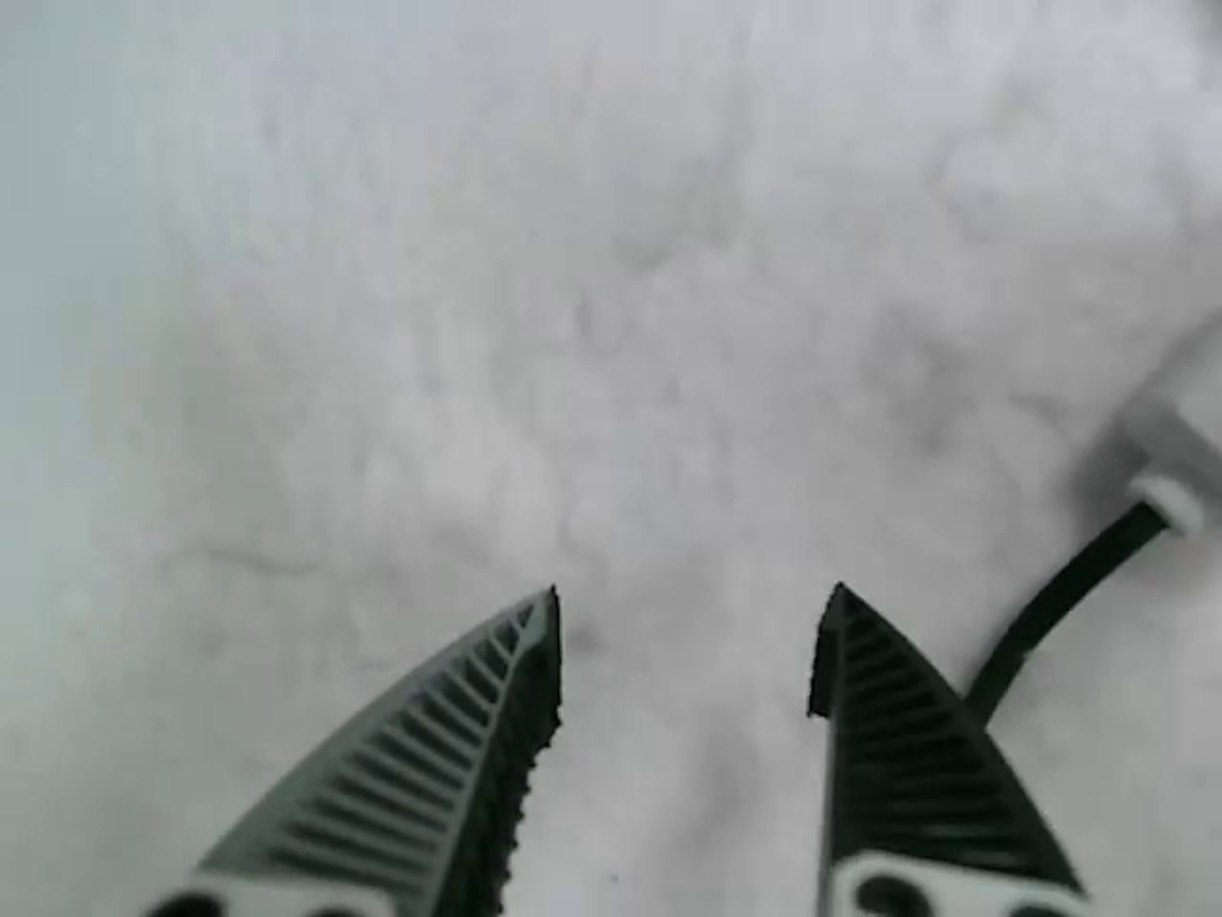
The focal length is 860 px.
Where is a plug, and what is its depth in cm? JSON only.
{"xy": [1173, 421], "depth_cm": 14.2}
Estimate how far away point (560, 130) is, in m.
0.170
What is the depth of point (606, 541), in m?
0.163
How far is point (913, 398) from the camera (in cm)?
15.2
